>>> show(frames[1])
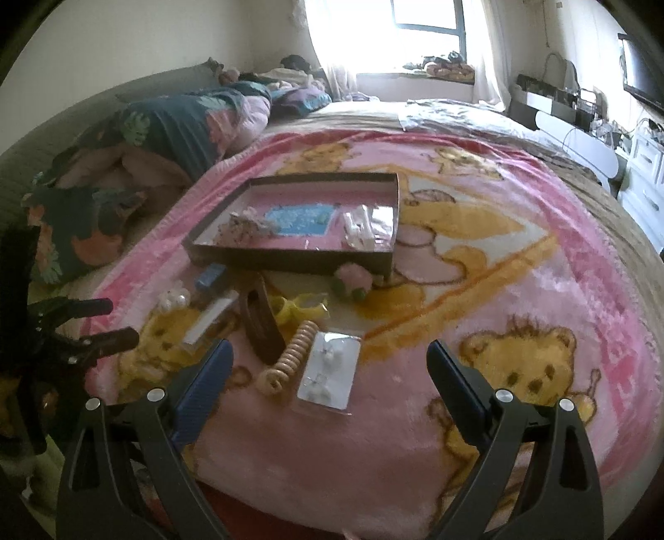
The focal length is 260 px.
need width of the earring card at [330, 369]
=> 0.041m
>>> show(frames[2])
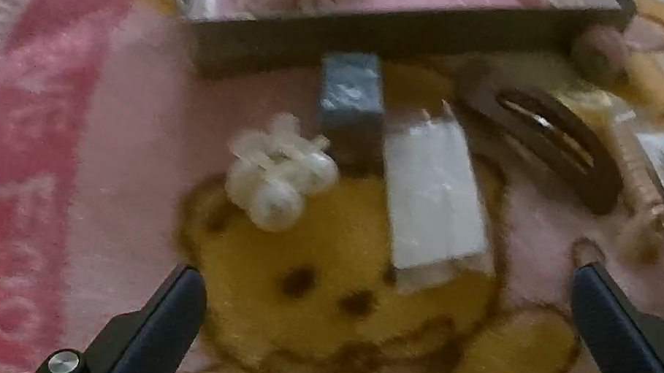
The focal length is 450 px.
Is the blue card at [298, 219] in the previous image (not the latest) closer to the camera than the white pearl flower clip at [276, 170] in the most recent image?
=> no
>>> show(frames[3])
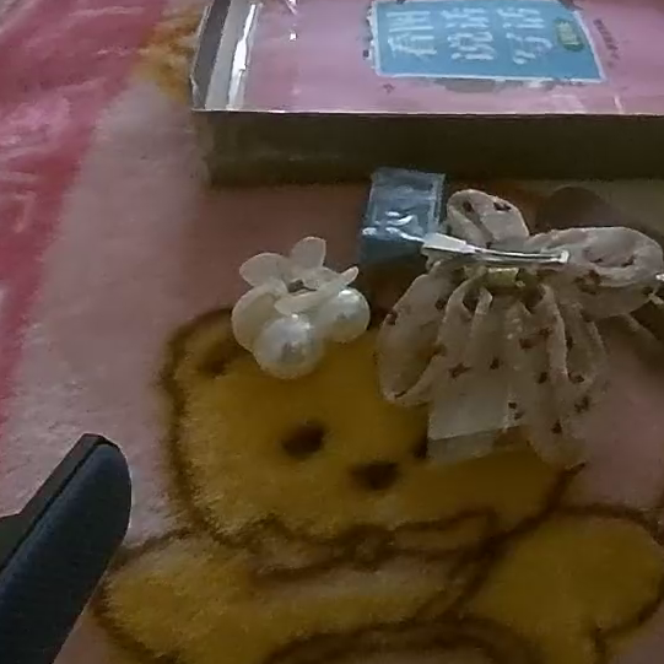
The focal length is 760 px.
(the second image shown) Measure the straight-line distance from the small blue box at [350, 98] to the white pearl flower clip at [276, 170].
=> 0.053m
